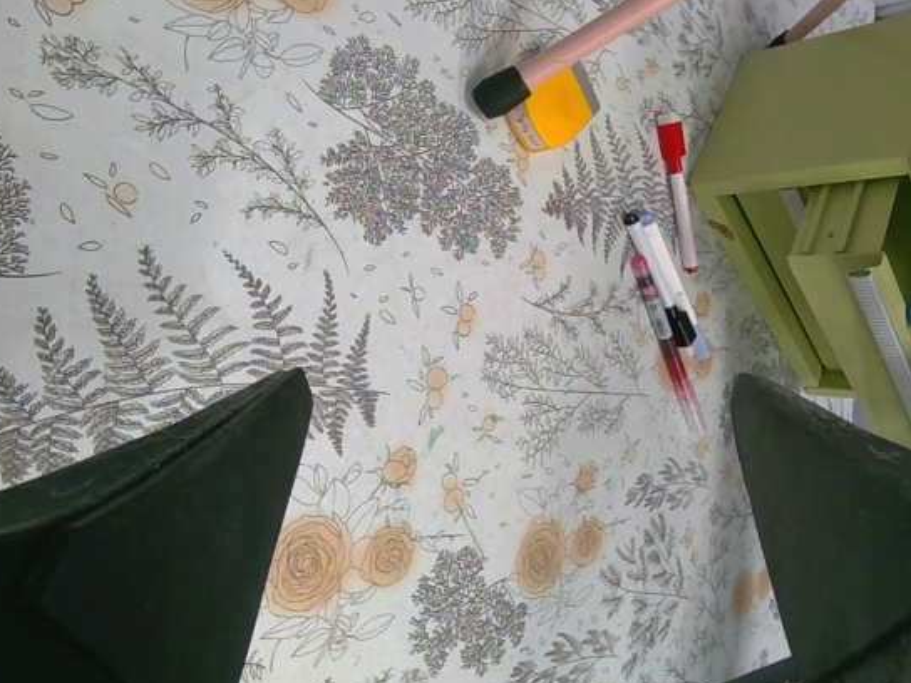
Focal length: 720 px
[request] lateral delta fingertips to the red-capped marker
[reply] 0.096 meters right
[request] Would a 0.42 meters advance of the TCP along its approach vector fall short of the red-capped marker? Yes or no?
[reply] No
